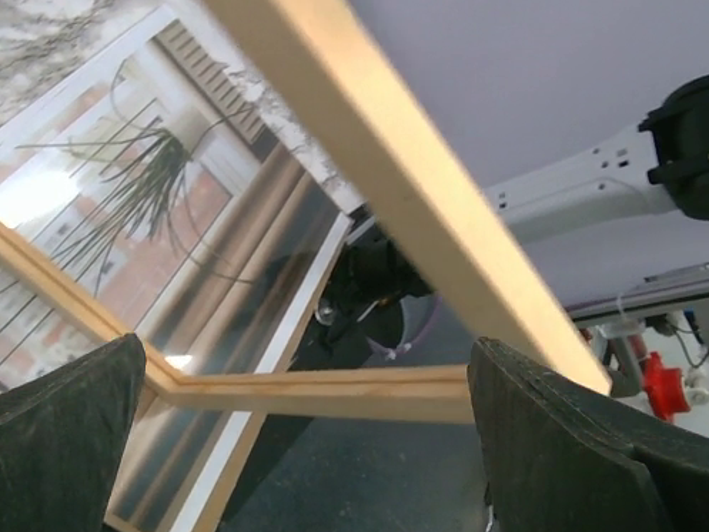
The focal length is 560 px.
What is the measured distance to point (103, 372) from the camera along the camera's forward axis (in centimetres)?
11.7

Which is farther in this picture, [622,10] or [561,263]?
[561,263]

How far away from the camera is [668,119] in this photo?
0.427 metres

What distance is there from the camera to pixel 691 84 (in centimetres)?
42.3

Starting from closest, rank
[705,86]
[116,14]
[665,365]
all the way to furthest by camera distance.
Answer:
[705,86] < [116,14] < [665,365]

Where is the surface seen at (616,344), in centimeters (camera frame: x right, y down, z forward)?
(61.2, 18.4, 131.9)

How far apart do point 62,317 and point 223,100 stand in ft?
0.918

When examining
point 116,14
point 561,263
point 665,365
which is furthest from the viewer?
point 665,365

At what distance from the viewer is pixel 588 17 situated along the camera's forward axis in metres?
0.711

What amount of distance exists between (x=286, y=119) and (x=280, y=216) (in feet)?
0.442

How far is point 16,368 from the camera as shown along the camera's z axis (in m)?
0.360

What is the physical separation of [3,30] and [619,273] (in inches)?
30.96

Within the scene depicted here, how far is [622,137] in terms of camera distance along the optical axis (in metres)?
0.448

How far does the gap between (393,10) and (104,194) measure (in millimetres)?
543

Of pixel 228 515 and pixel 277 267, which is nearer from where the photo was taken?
pixel 228 515

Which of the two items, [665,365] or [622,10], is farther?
[665,365]

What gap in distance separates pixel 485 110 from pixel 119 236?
0.572m

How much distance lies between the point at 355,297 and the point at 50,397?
1.797ft

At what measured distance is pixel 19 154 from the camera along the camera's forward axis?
0.398 metres

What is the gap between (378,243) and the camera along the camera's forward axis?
2.076 ft

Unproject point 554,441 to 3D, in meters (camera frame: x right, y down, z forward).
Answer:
(0.033, 0.029, 0.093)

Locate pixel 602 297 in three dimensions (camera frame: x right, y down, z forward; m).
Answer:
(0.370, 0.047, 0.844)

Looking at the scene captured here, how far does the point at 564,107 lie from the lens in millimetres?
774
